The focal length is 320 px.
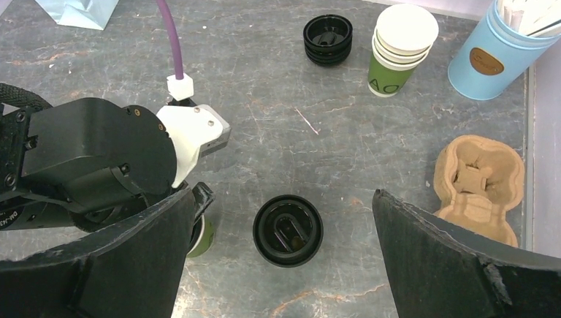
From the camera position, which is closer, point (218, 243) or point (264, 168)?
point (218, 243)

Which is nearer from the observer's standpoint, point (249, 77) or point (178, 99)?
point (178, 99)

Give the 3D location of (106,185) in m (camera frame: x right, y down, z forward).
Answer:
(-0.098, 0.015, 0.178)

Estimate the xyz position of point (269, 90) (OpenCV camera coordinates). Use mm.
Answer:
(-21, -131, 603)

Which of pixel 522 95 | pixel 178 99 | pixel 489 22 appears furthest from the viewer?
pixel 522 95

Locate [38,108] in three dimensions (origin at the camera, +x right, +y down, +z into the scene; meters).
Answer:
(-0.145, -0.030, 0.191)

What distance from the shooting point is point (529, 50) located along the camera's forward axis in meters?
0.45

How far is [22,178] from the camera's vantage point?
164 millimetres

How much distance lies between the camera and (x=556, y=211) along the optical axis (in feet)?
1.54

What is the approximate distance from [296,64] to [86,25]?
0.46 m

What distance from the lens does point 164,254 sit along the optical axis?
0.369 feet

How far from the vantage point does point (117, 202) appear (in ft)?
0.62

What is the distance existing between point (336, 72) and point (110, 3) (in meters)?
0.51

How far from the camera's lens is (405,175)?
0.53 m

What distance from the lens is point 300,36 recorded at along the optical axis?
0.65 metres

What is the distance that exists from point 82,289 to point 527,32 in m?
0.57

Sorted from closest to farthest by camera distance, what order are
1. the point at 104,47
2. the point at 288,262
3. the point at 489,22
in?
1. the point at 288,262
2. the point at 489,22
3. the point at 104,47

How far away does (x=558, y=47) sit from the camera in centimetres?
55.6

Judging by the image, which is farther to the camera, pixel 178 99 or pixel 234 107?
pixel 234 107

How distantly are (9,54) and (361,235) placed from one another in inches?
31.57

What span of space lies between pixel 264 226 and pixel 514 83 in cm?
54.1

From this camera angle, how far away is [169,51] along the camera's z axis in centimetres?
65.2

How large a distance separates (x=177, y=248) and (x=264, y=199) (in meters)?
0.40
